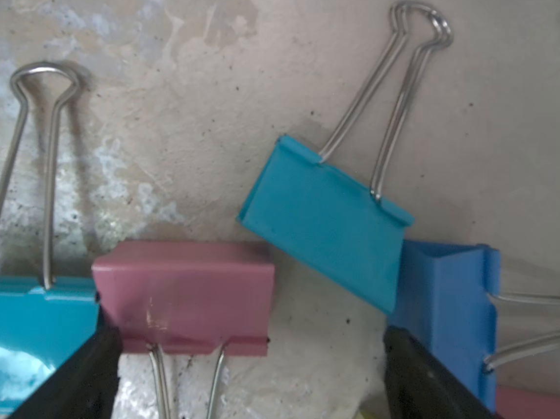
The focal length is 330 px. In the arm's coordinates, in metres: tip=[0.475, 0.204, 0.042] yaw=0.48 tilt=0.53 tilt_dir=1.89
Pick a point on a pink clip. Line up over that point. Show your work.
Pink clip: pixel (185, 293)
Spot straight below the gripper: (252, 339)
Offset right in the picture ≈ -0.019 m
Offset up in the picture ≈ 0.015 m
Picture right, in the arm's axes = (cos(yaw), sin(yaw)) = (cos(0.48), sin(0.48)) = (0.887, 0.462)
Picture up, in the arm's axes = (-sin(yaw), cos(yaw)) = (-0.462, 0.887)
Move = offset right × picture right + offset up × picture up = -0.019 × (0.887, 0.462) + 0.015 × (-0.462, 0.887) = (-0.024, 0.005) m
Goal = tip + move = (0.475, 0.204) + (-0.024, 0.005) = (0.451, 0.209) m
Length of the move = √((-0.024)² + 0.005²) = 0.025 m
Lined up to begin with (within 0.02 m)? 0.025 ≥ 0.02, so no
